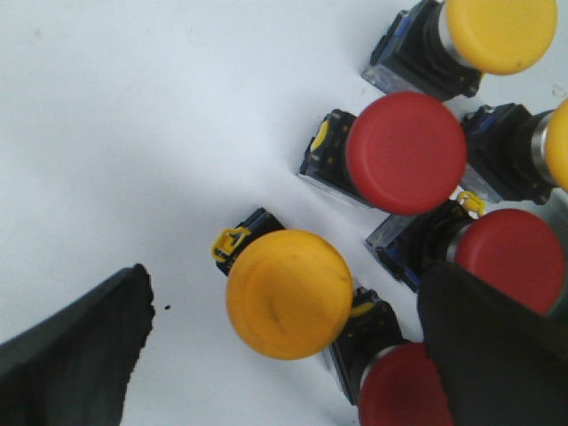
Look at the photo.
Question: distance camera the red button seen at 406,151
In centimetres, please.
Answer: Around 13.4 centimetres.

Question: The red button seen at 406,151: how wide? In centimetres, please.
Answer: Around 3.8 centimetres.

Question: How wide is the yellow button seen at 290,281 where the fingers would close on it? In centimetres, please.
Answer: Around 3.9 centimetres.

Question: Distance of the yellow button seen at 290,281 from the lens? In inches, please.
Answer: Around 5.2 inches.

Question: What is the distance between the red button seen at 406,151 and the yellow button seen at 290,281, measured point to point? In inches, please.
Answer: Around 2.1 inches.

